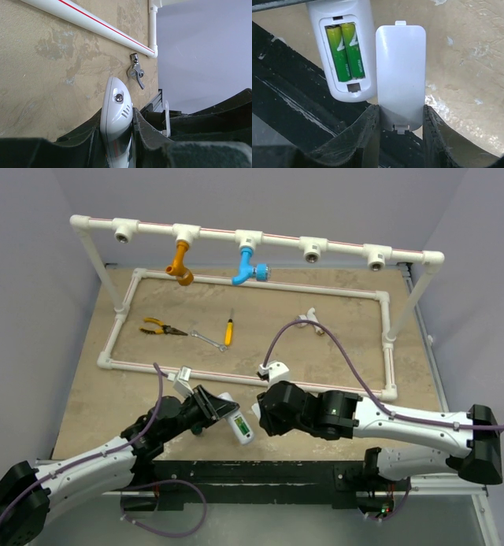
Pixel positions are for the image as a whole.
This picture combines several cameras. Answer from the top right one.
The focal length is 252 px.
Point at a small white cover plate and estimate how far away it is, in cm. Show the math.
Pixel: (401, 70)
Edge pixels: (401, 21), (401, 134)
Span in pixels = 134 − 21 = 113 px
Real span ≈ 6.5 cm
Depth = focal length × real span ÷ span in pixels = 252 × 6.5 ÷ 113 = 14.5 cm
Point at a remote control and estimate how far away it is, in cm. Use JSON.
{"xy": [342, 29], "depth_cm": 17.7}
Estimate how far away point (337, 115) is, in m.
0.307
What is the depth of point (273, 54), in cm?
31.6
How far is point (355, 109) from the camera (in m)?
0.301
